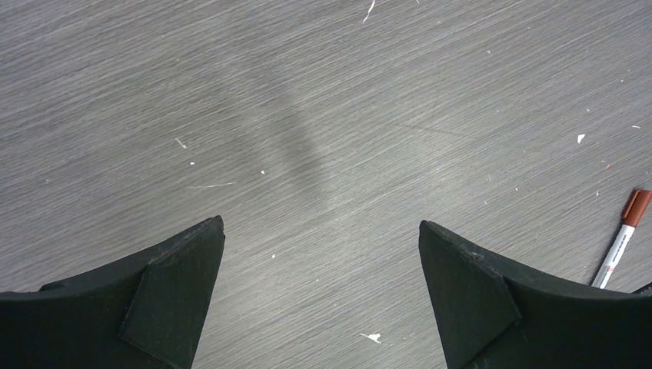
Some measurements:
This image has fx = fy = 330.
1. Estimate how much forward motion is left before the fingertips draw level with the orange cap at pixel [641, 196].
12.7 centimeters
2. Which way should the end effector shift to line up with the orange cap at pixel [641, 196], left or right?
right
